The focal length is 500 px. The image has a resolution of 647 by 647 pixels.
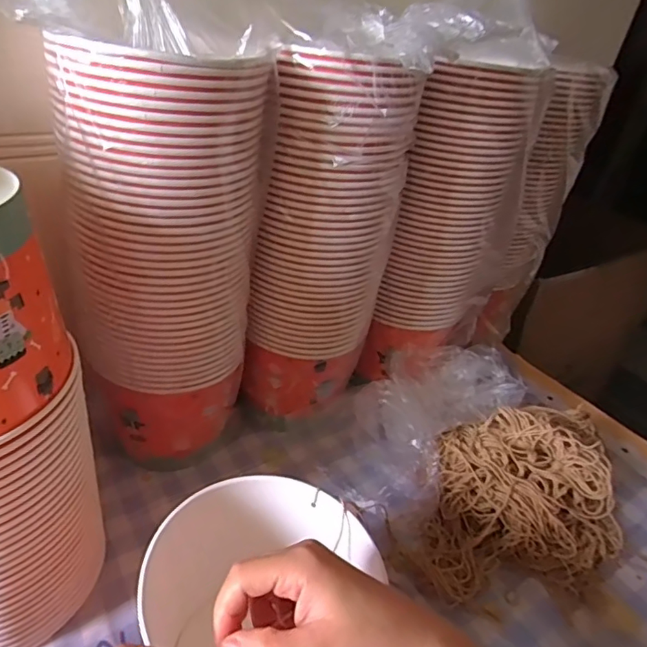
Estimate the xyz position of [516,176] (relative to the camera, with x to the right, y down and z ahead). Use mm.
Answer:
(211, -163, 555)

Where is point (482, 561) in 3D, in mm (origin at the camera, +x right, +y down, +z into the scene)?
(159, 240, 535)

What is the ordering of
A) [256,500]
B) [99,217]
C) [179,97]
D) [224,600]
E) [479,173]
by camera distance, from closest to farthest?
[224,600], [179,97], [99,217], [256,500], [479,173]

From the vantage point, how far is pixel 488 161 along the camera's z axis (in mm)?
520

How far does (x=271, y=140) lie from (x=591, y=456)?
47.1cm

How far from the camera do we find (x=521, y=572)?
0.530 m

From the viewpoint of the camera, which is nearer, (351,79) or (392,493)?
(351,79)

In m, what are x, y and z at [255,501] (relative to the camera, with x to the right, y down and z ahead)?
(-0.057, 0.144, 0.411)

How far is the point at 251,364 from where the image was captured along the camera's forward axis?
0.579m

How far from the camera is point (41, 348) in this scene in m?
0.304

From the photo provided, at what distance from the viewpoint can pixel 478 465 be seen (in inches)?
22.27

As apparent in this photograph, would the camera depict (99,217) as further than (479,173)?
No

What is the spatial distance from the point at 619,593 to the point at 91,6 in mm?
713

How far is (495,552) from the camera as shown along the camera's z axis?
532 millimetres

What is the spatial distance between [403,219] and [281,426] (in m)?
0.295

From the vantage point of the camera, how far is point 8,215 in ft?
0.922

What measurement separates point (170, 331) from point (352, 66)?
0.270 m

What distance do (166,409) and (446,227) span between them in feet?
1.193

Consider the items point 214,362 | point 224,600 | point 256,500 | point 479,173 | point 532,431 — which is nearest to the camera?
point 224,600

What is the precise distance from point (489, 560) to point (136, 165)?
494 millimetres

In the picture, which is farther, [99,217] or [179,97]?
[99,217]

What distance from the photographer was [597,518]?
56.3 centimetres

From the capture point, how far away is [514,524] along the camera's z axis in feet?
1.741
